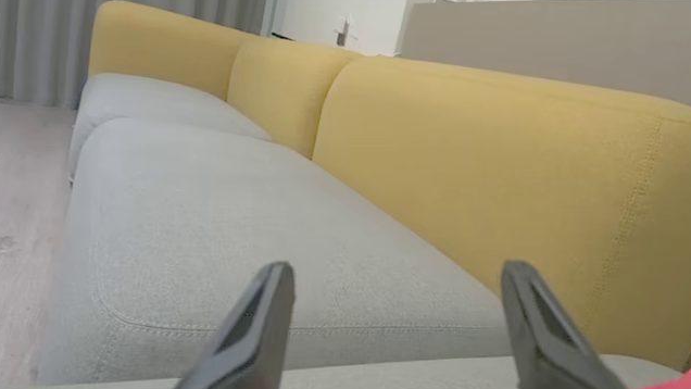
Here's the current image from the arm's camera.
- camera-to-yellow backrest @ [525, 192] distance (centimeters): 81.1
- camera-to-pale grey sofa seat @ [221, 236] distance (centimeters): 67.2
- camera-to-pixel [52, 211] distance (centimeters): 160.8
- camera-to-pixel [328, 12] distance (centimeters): 252.3
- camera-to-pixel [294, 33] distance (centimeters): 289.7
